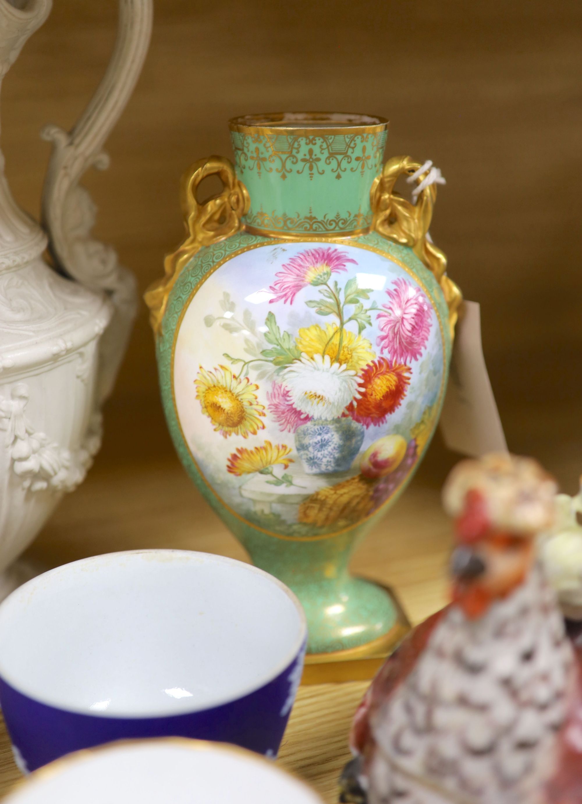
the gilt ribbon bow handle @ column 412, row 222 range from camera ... 54.0 cm
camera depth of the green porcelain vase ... 50.6 cm
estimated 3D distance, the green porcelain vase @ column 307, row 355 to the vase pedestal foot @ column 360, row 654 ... 12.5 cm
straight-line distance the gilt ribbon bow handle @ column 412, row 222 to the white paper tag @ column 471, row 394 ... 7.0 cm
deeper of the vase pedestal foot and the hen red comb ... the vase pedestal foot
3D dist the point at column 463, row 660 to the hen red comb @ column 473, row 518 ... 3.9 cm
